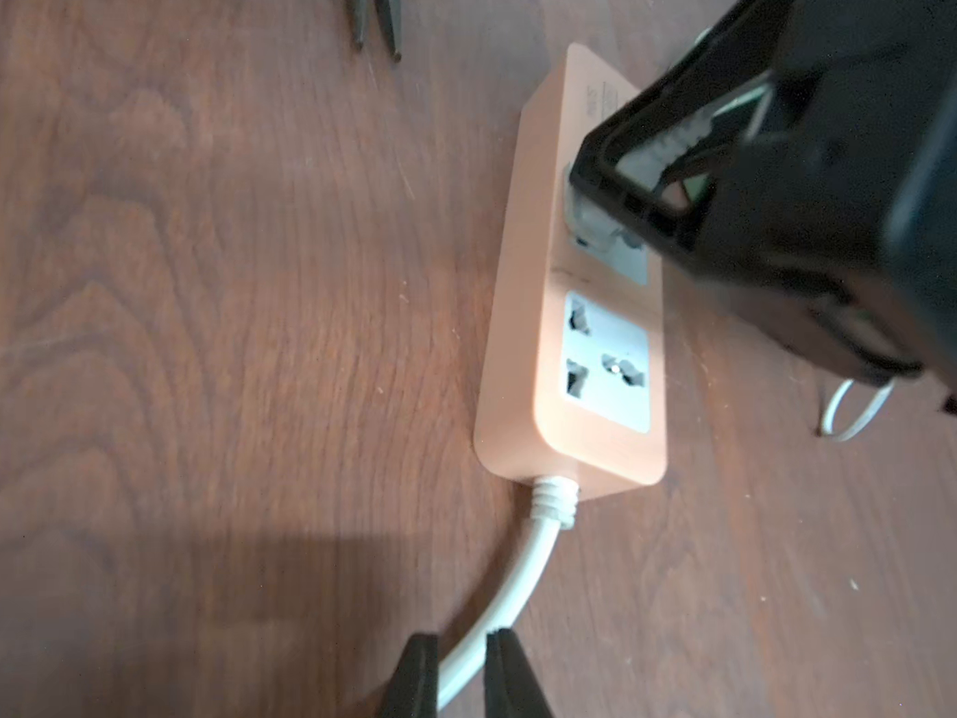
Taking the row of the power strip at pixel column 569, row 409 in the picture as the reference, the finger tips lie below it.
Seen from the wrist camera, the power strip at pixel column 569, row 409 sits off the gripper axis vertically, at 2.9 cm up.
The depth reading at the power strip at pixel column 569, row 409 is 11.5 cm.
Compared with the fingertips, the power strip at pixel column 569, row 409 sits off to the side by 2.5 cm to the right.
